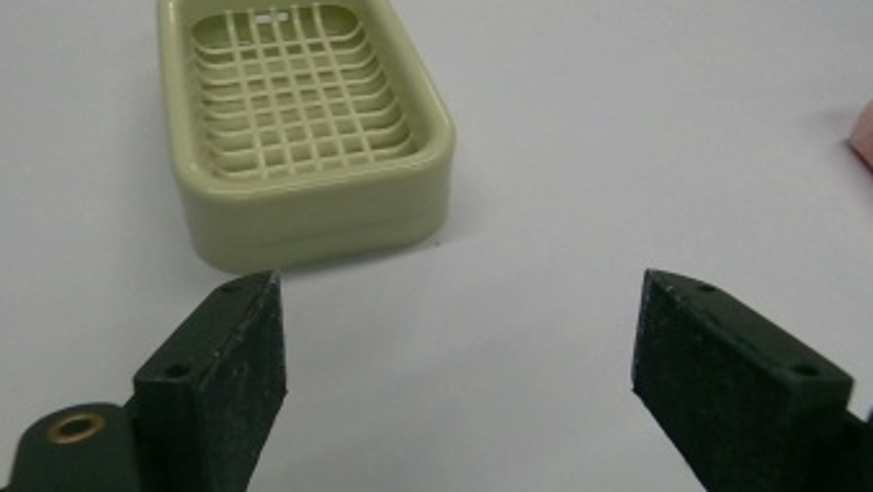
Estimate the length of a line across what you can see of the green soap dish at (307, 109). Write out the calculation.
True size ≈ 8.4 cm
Opposite edges: (168, 133), (438, 92)
Size in the image = √((438 - 168)² + (133 - 92)²) = 273 px
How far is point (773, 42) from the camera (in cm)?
27.6
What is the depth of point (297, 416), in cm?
14.9
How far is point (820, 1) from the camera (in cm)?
30.4
